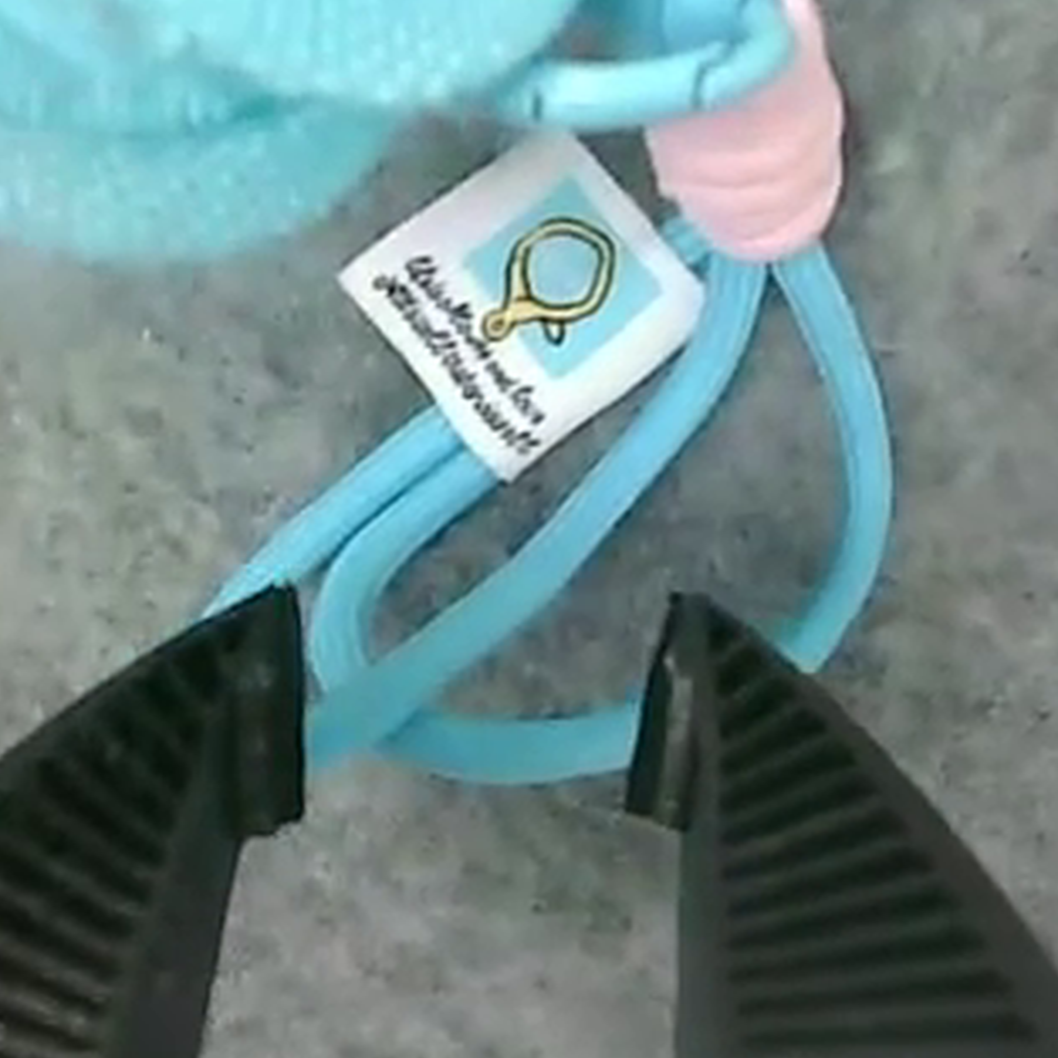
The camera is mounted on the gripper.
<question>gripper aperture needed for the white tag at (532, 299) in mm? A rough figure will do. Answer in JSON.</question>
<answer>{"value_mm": 30}</answer>
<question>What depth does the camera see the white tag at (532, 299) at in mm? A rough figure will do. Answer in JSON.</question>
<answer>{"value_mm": 161}</answer>
